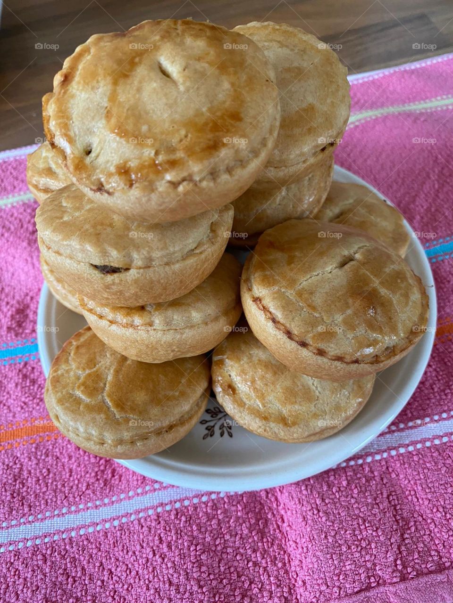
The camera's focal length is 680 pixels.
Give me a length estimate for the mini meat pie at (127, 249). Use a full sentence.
Based on the photo, the length of the mini meat pie at (127, 249) is estimated at 6.6 centimeters.
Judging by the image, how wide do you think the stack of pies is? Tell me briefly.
The stack of pies measures 16.5 centimeters across.
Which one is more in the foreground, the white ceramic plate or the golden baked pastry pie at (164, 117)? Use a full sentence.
In the depth comparison of the white ceramic plate and the golden baked pastry pie at (164, 117), the closer one is the golden baked pastry pie.
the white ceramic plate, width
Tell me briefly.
The white ceramic plate measures 16.0 centimeters across.
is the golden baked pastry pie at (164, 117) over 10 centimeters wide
no
